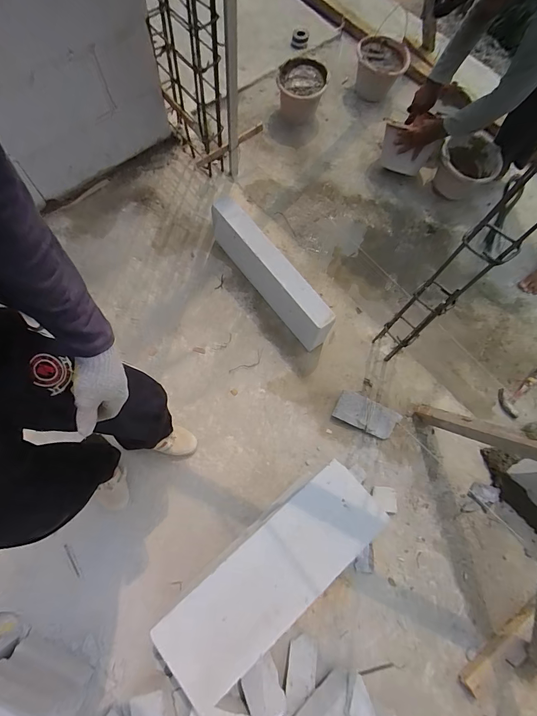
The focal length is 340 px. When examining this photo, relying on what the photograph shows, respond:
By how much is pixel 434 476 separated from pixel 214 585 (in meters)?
0.742

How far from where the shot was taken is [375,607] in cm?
97.5

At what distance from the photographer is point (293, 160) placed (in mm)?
1509

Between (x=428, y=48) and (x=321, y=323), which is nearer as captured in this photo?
(x=321, y=323)

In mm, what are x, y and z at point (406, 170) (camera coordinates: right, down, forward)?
(535, -732, 1385)

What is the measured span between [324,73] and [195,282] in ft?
3.387

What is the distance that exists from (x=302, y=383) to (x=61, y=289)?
0.891m

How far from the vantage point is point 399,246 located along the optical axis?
141.8 cm

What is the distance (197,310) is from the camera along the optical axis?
1255mm

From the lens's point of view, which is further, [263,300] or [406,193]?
[406,193]

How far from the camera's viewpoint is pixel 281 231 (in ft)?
4.546

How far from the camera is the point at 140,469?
105.3 centimetres

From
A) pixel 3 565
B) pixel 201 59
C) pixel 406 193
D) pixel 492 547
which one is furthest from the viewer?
pixel 406 193

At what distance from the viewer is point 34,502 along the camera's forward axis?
566 millimetres

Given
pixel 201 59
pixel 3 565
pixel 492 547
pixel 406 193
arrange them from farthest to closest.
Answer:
pixel 406 193
pixel 201 59
pixel 492 547
pixel 3 565

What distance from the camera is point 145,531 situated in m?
1.004

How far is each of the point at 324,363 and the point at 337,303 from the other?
24.6 centimetres

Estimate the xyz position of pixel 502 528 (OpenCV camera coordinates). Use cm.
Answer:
(71.1, 51.9, 106.9)

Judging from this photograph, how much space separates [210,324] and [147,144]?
863 mm

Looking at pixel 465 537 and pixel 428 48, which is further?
pixel 428 48

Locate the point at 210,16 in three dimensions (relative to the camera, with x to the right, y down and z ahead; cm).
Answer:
(-18.0, -103.7, 106.0)

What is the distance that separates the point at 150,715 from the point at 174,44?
6.575 feet

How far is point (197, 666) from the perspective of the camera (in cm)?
71.5
